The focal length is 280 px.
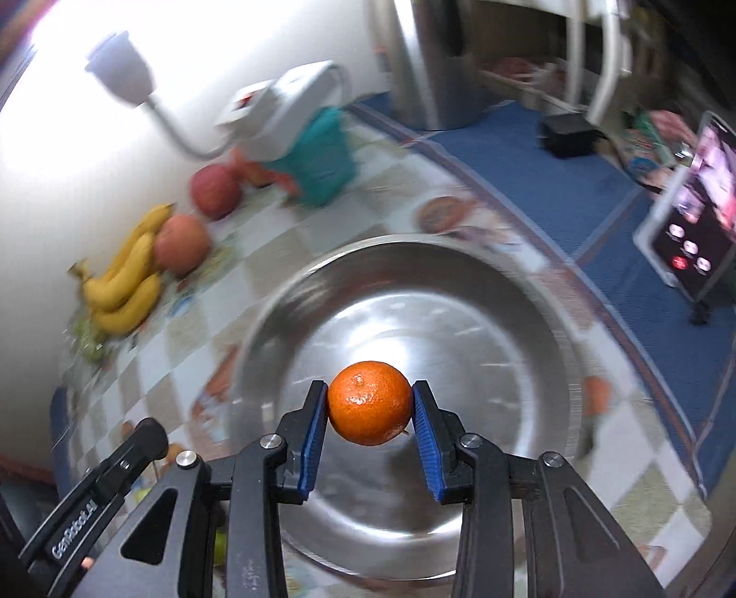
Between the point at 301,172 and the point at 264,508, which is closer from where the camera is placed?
the point at 264,508

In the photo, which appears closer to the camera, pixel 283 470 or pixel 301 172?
pixel 283 470

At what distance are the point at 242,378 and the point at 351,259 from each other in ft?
0.391

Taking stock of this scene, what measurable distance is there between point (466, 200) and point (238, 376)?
0.240m

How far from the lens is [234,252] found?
0.939 ft

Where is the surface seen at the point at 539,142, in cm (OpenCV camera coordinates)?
(20.3, -20.4, 23.9)

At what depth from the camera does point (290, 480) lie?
65mm

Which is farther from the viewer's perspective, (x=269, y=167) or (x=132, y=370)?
(x=132, y=370)

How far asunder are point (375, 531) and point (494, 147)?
1.227 ft

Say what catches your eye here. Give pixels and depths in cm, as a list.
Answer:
- steel bowl [483,322]: 18.5 cm
- mandarin [370,403]: 9.8 cm

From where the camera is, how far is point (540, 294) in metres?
0.151

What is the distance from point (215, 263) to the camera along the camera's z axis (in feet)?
0.950

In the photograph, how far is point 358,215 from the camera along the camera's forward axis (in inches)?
10.09

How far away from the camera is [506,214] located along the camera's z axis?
214mm

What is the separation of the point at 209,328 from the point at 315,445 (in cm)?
22.4

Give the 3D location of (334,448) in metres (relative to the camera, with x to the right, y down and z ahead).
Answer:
(-0.022, 0.093, 0.182)

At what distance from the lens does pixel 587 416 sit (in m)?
0.139

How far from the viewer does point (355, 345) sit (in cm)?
20.8
